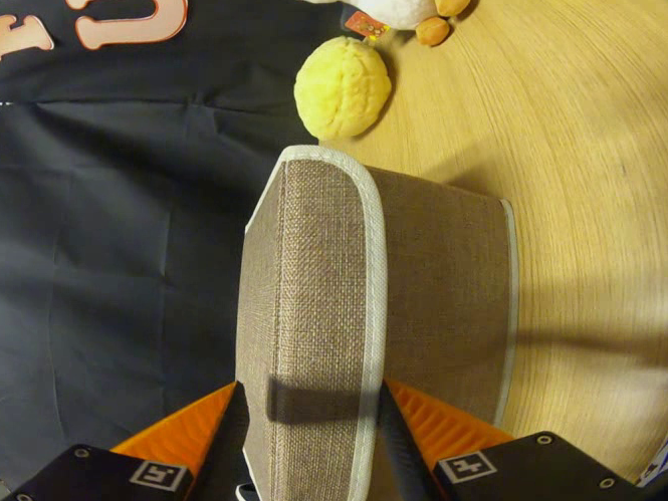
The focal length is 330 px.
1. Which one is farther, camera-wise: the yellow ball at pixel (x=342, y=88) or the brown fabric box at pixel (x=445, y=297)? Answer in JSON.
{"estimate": "yellow ball"}
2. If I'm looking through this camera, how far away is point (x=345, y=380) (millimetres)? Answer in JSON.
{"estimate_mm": 130}
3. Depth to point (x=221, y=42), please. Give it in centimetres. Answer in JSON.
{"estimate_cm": 64.2}
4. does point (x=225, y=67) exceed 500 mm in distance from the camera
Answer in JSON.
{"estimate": true}
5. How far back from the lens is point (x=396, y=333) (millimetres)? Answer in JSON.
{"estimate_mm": 175}
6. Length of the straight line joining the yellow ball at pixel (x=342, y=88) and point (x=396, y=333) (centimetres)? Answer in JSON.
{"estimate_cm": 35.5}
